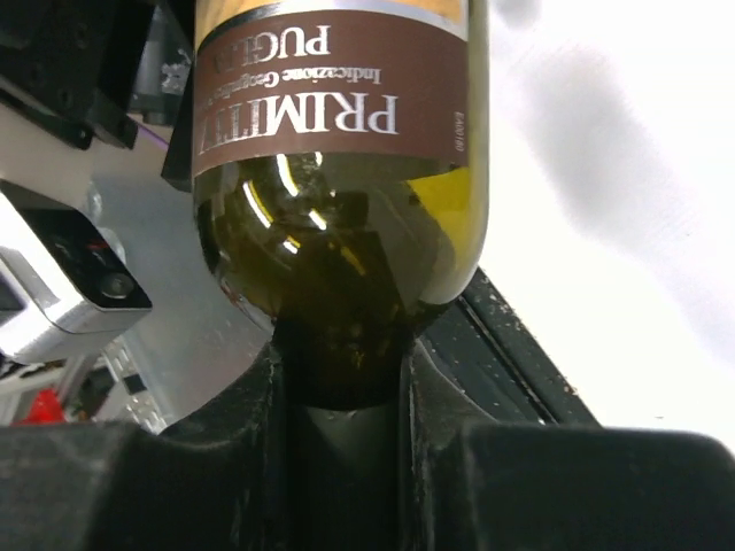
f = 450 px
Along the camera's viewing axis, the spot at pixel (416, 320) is 11 centimeters out.
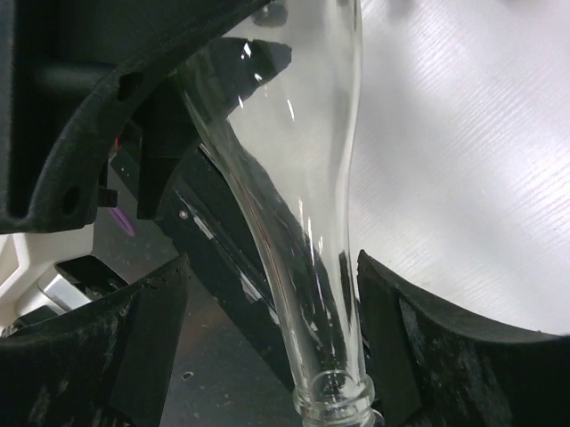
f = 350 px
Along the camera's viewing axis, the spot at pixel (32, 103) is 8 centimeters out.
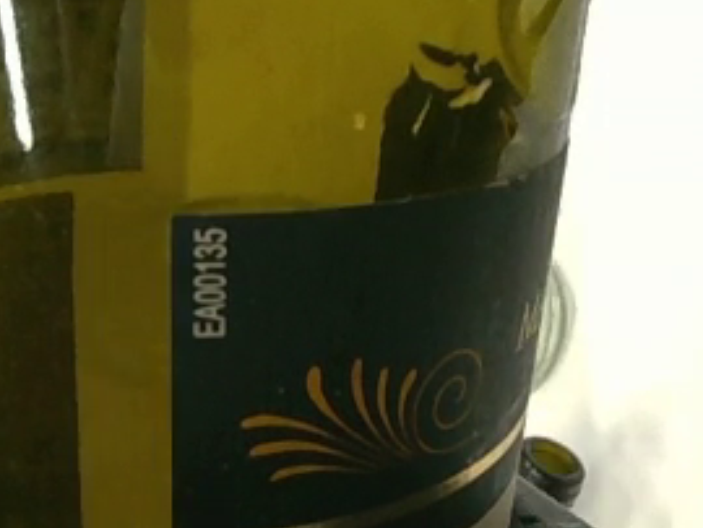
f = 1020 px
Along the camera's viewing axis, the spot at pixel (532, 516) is 12 centimeters out.
